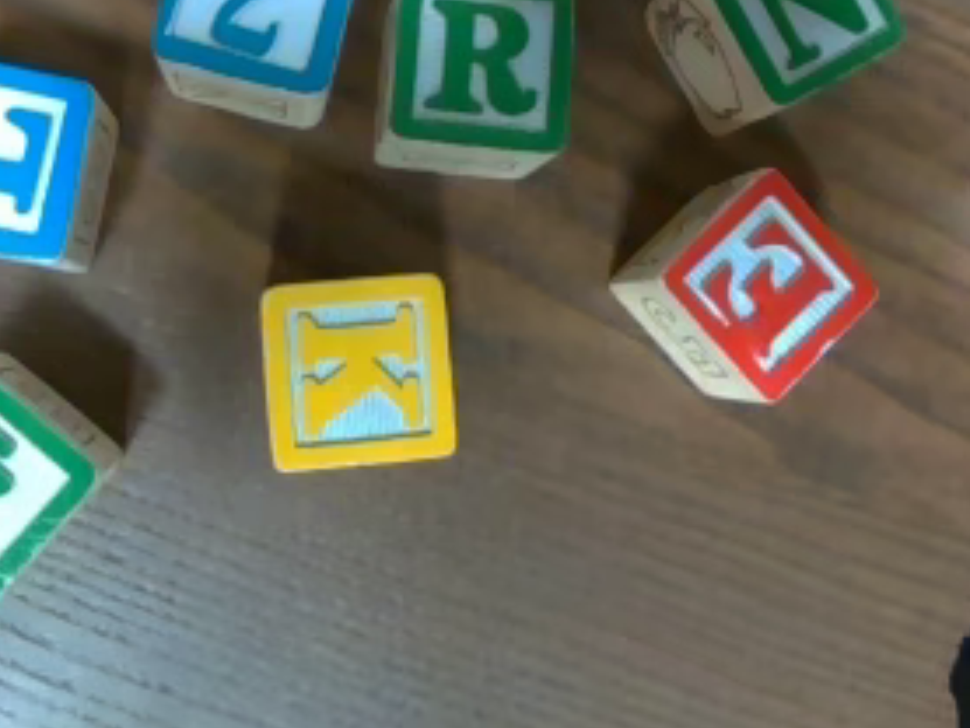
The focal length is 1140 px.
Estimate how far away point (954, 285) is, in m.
0.230
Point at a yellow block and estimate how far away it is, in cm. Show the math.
Location: (358, 386)
Edges: (350, 280), (366, 465)
Size in pixels = √((366 - 350)² + (465 - 280)²) = 186 px
True size ≈ 3.0 cm
Depth = focal length · true size / size in pixels = 1140 · 3.0 / 186 = 18.4 cm
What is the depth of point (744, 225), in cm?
19.5
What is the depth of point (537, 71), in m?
0.192
